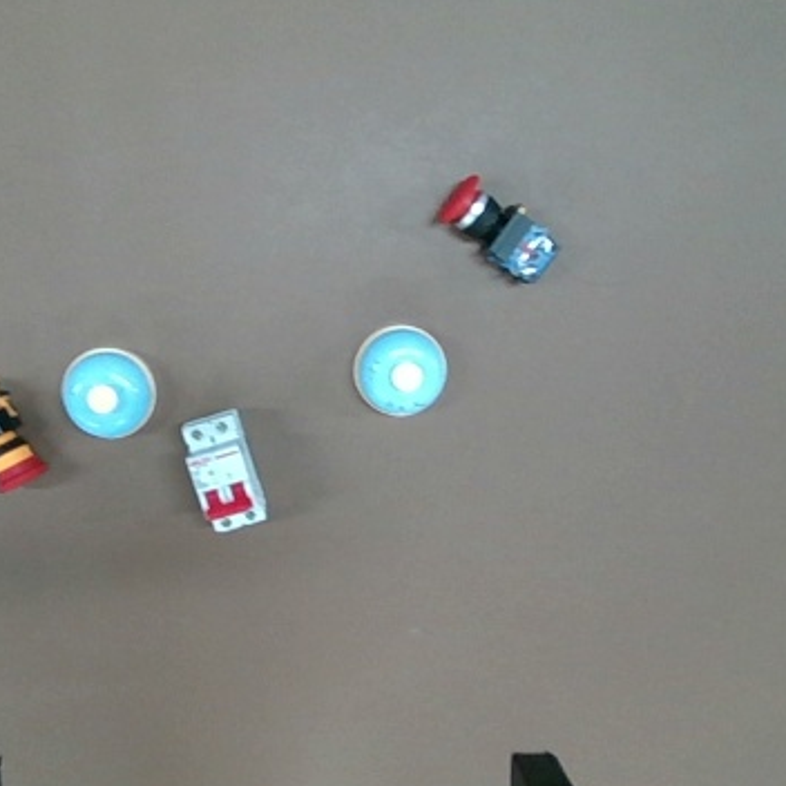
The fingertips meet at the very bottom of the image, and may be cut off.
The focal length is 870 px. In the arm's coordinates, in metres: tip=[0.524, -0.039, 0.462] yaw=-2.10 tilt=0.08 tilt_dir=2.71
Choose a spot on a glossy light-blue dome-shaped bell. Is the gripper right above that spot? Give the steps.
Glossy light-blue dome-shaped bell: at (108, 391)
Spot straight below the gripper: (286, 413)
Gap right in the image ≈ -0.118 m
Gap up in the image ≈ 0.023 m
Image right, in the arm's axes = (cos(yaw), sin(yaw)) = (cos(-2.10), sin(-2.10)) = (-0.505, -0.863)
Image up, in the arm's axes = (-sin(yaw), cos(yaw)) = (0.863, -0.505)
Move = gap right × image right + gap up × image up = -0.118 × (-0.505, -0.863) + 0.023 × (0.863, -0.505) = (0.079, 0.090) m
Target = tip + move = (0.524, -0.039) + (0.079, 0.090) = (0.603, 0.051) m
Distance to move = √(0.079² + 0.090²) = 0.120 m
Lined up (within 0.02 m)? 0.120 ≥ 0.02, so no
